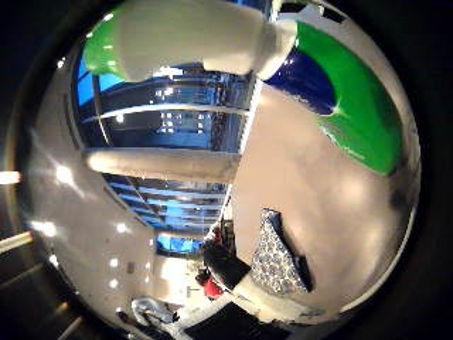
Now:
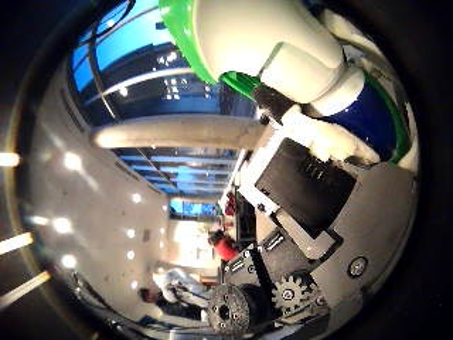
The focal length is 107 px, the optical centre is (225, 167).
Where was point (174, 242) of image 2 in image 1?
[161, 279]
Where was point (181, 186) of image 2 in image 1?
[170, 220]
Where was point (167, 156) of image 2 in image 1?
[156, 188]
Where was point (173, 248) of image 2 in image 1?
[159, 285]
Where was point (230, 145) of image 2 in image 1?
[214, 179]
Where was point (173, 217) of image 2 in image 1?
[160, 253]
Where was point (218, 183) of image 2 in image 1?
[209, 218]
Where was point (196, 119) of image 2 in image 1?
[183, 154]
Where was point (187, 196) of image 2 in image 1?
[176, 231]
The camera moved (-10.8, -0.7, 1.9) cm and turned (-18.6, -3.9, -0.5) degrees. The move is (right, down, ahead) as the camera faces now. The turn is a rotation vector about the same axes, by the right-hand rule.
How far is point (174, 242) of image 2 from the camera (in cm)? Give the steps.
Match in image 1: (161, 279)
Lens distortion: too large to triangulate
Estimated depth ≈ 511.7 cm
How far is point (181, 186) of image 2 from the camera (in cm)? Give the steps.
Match in image 1: (170, 220)
Lens distortion: too large to triangulate
Estimated depth ≈ 543.1 cm
